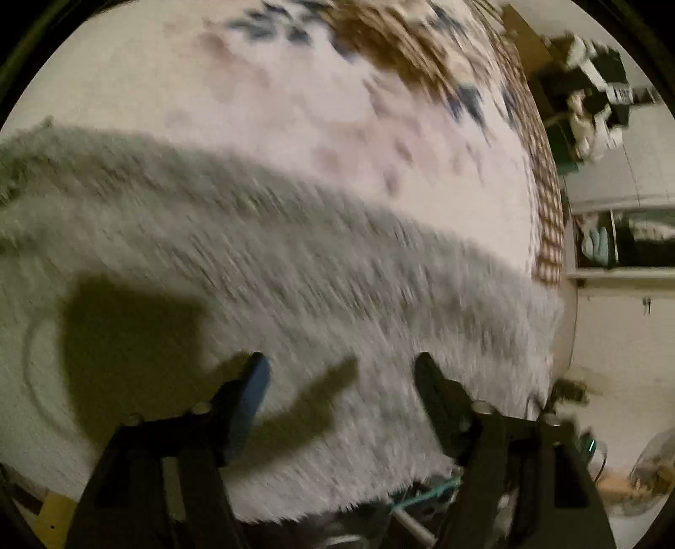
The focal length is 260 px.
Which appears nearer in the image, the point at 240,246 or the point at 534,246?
the point at 240,246

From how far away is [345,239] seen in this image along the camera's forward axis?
5.77 inches

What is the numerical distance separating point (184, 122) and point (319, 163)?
0.082 meters

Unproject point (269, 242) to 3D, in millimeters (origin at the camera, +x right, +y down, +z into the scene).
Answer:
(-36, -24, 131)

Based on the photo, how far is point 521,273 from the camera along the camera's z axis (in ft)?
0.773

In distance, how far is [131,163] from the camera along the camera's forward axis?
91mm

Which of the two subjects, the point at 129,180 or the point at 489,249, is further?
the point at 489,249

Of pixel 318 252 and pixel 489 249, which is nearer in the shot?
pixel 318 252

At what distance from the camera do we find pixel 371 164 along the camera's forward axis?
0.144 m

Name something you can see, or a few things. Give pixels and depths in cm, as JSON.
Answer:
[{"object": "pants", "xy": [295, 275], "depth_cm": 14.0}, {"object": "patterned cloth", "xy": [295, 106], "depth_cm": 12.3}]

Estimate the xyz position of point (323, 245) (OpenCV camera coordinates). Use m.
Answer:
(-0.008, -0.023, 0.143)

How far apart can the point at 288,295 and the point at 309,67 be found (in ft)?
0.492

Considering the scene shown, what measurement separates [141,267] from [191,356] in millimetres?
56

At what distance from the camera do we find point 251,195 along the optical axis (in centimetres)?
12.1

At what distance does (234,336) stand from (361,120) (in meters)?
0.151

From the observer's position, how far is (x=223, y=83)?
0.341ft

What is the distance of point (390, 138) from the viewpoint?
0.486 feet

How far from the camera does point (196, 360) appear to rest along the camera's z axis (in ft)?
0.403
